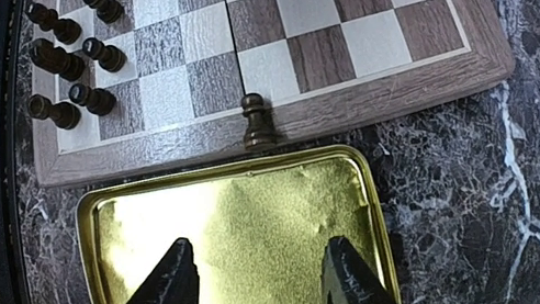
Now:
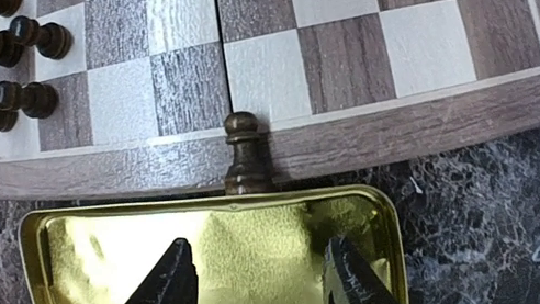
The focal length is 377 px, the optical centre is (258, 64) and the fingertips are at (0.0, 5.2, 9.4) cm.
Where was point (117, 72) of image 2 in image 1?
[161, 77]
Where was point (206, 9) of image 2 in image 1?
[224, 30]
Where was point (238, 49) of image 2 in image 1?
[247, 55]
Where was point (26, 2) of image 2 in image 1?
[85, 33]
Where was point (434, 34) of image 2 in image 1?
[379, 34]
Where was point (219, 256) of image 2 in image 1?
[239, 214]
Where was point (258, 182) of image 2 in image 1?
[266, 135]
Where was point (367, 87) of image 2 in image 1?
[336, 72]
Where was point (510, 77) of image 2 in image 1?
[438, 57]
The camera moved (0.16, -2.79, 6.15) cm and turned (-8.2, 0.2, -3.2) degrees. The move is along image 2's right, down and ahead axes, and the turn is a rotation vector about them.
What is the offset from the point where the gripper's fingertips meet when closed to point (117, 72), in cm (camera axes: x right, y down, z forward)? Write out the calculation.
In image 1: (161, 77)
Lens distortion: small
Without the rotation = (161, 77) rotated by (8.2, -0.2, 3.2) degrees = (160, 17)
Parallax in y = 17 - 72 = -55 px
Pixels from centre = 17 - 64 = -47 px
Depth = (focal length · move down - pixels from centre · move ahead) / parallax = (377 · (-2.79) - (-47) · 6.15) / (-55) = (-1051.83 - (-289.05)) / (-55) = -762.78 / (-55) = 13.9 cm
Right of the camera ≈ -5.4 cm
Down from the camera ≈ 0.3 cm
Offset = (right, down, depth) - fingertips = (-5.4, 0.3, 13.9) - (0.0, 5.2, 9.4) = (-5.4, -4.9, 4.5) cm
If I closed now, would that point be between the fingertips? no
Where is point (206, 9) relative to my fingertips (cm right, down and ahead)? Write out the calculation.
In image 1: (224, 30)
Lens distortion: small
Without the rotation = (224, 30) rotated by (8.2, -0.2, 3.2) degrees = (225, -27)
Parallax in y = -27 - 9 = -36 px
Pixels from centre = -27 - 64 = -91 px
Depth = (focal length · move down - pixels from centre · move ahead) / parallax = (377 · (-2.79) - (-91) · 6.15) / (-36) = (-1051.83 - (-559.65)) / (-36) = -492.18 / (-36) = 13.7 cm
Right of the camera = (x - centre x) · depth / focal length = (206 - 258) · 13.7 / 377 = -1.9 cm
Down from the camera = (y - centre y) · depth / focal length = (9 - 64) · 13.7 / 377 = -2.0 cm
Offset = (right, down, depth) - fingertips = (-1.9, -2.0, 13.7) - (0.0, 5.2, 9.4) = (-1.9, -7.2, 4.3) cm
If I closed now, would that point be between the fingertips? no
